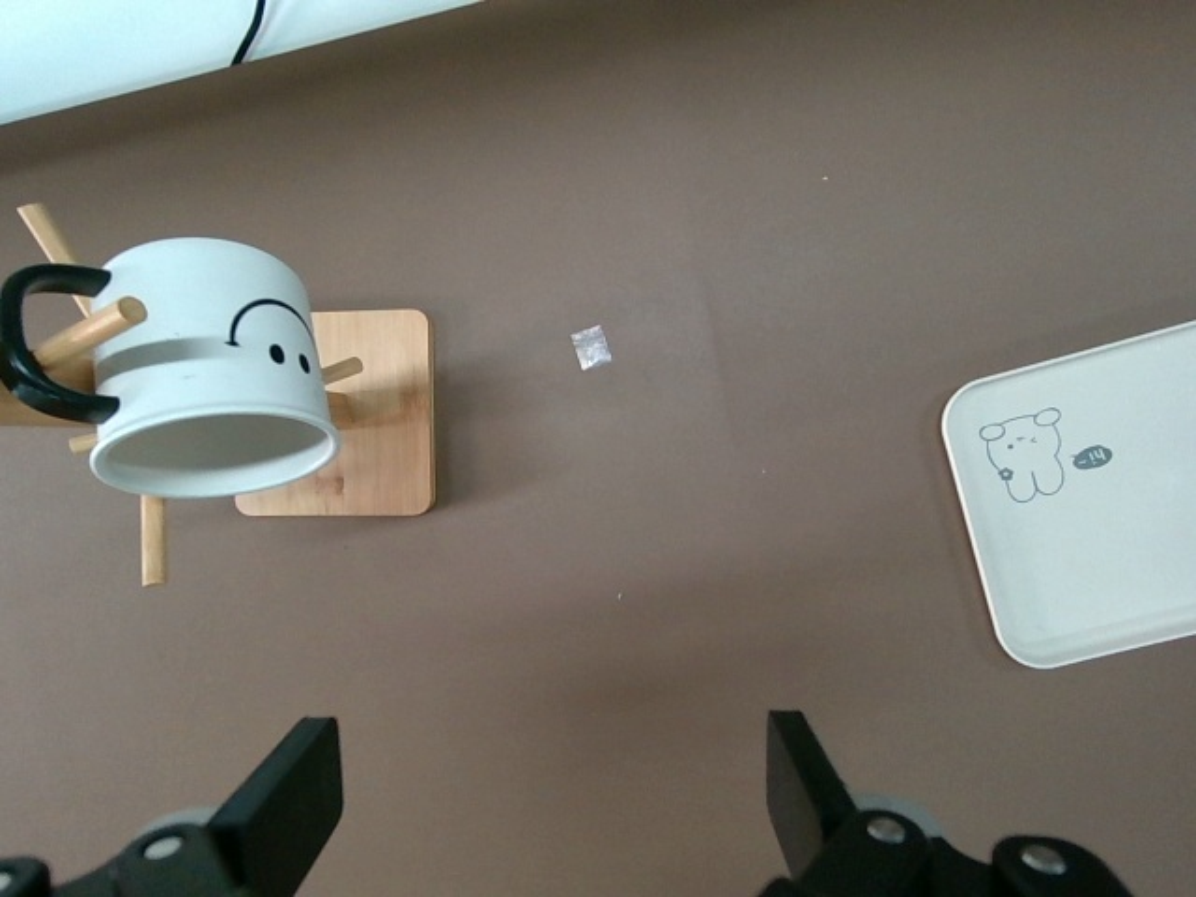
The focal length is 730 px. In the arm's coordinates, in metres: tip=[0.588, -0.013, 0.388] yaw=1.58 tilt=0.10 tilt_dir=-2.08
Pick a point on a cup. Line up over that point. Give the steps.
Cup: at (202, 385)
Where the gripper would land: (638, 518)
Error right in the picture ≈ -0.152 m
Error up in the picture ≈ 0.087 m
Picture right, in the arm's axes = (cos(yaw), sin(yaw)) = (cos(1.58), sin(1.58)) = (-0.009, 1.000)
Picture up, in the arm's axes = (-sin(yaw), cos(yaw)) = (-1.000, -0.009)
Move = error right * picture right + error up * picture up = -0.152 * (-0.009, 1.000) + 0.087 * (-1.000, -0.009) = (-0.086, -0.153) m
Target = tip + move = (0.588, -0.013) + (-0.086, -0.153) = (0.502, -0.166) m
Length of the move = sqrt((-0.086)^2 + (-0.153)^2) = 0.176 m
Lined up to begin with (within 0.02 m)? 0.176 >= 0.02, so no
